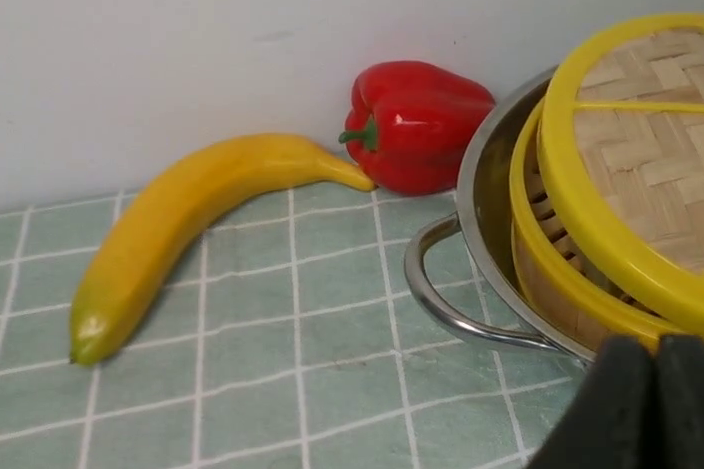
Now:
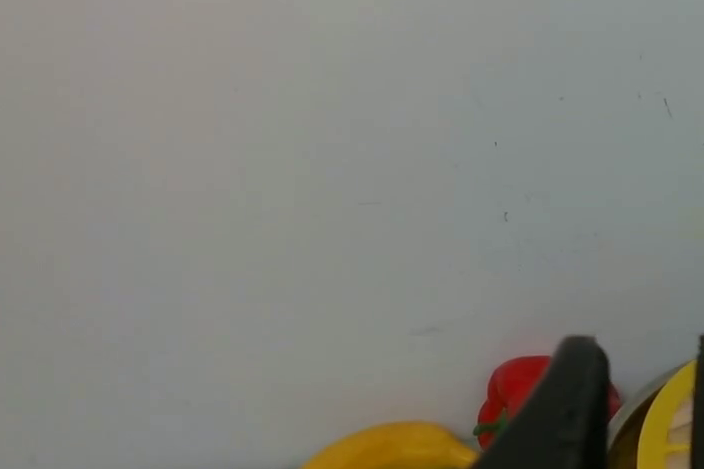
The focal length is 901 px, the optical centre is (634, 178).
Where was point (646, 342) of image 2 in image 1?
[521, 44]
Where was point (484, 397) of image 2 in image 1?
[349, 106]
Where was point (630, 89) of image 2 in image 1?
out of view
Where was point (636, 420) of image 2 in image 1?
[510, 118]
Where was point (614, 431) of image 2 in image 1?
[487, 130]
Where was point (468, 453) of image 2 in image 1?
[337, 162]
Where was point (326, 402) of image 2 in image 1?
[171, 116]
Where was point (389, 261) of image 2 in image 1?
out of view
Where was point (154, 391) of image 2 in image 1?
out of view
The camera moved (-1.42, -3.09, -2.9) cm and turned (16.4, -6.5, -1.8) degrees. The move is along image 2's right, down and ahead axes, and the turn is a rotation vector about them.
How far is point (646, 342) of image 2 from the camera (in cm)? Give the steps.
Same point in image 1: (521, 44)
Lens distortion: small
Without the rotation = (521, 44) rotated by (-16.4, 6.5, 1.8) degrees = (625, 302)
Shift in y = 302 - 342 = -40 px
Pixels from centre = 302 - 178 = 124 px
Depth = (focal length · move down - pixels from centre · move ahead) / shift = (901 · (-3.09) - 124 · (-2.9)) / (-40) = (-2784.09 - (-359.6)) / (-40) = -2424.49 / (-40) = 60.6 cm
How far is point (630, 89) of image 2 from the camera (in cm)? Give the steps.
Same point in image 1: out of view, so can't triangulate
Depth ≈ 53.2 cm
